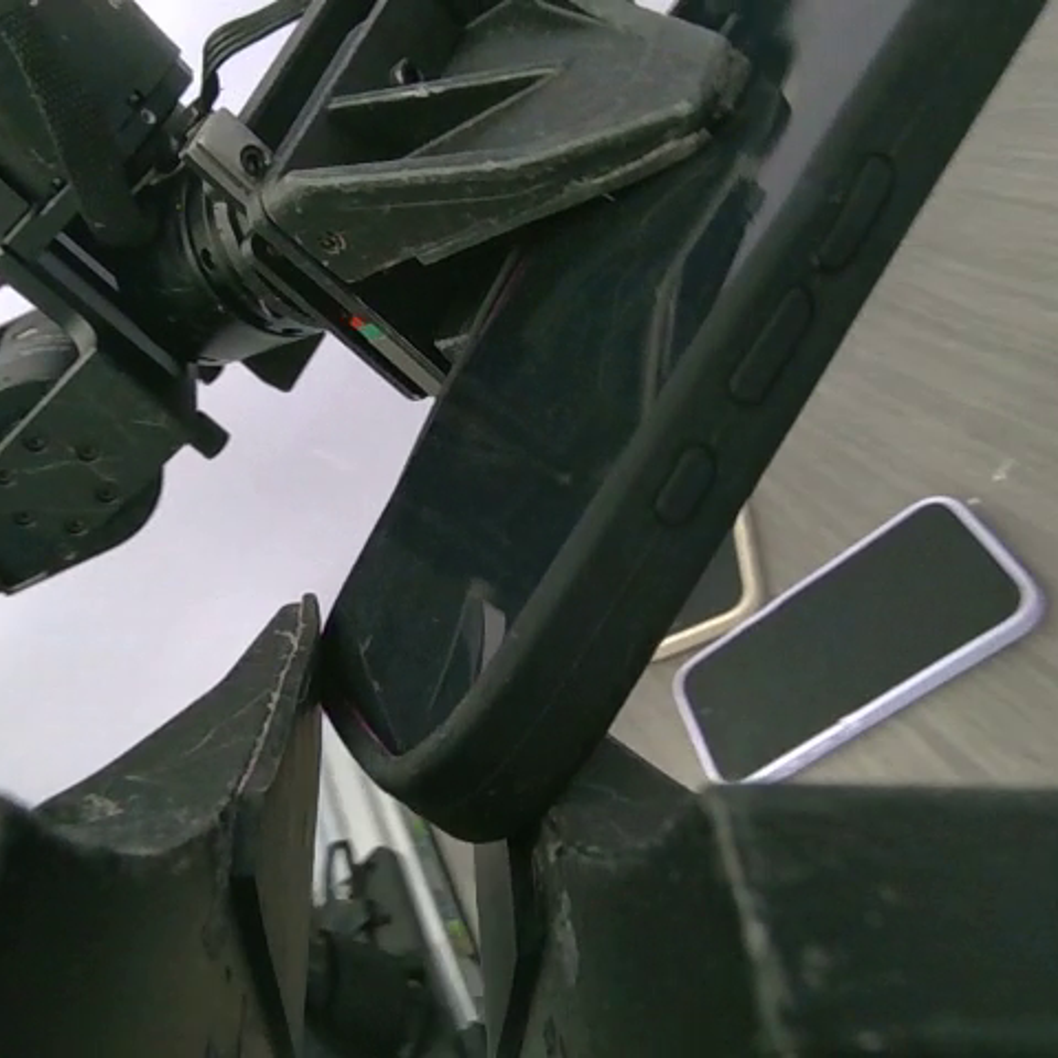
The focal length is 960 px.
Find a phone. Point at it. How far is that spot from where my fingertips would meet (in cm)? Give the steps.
Where the fingertips would meet: at (400, 640), depth ≈ 14.9 cm
Phone: at (924, 600), depth ≈ 39.2 cm
Ahead = object depth − fingertip depth = 39.2 − 14.9 = 24.3 cm
Right of the fingertips ≈ 21.2 cm
Down from the fingertips ≈ 1.1 cm
Total distance = √(ahead² + right² + down²) = √(24.3² + 21.2² + 1.1²) = 32.3 cm
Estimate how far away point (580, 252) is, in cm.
12.7
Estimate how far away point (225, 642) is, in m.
0.73
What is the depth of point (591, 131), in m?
0.12
